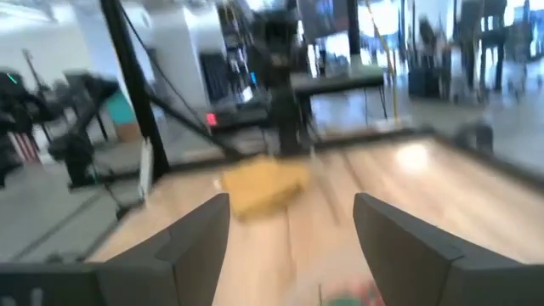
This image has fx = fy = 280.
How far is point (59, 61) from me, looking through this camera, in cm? 340.6 cm
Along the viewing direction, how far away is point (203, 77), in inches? 181.3 in
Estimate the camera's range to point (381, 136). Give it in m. 0.742 m
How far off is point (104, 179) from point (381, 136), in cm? 77.8 cm
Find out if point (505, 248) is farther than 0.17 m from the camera yes
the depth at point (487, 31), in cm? 363.0 cm
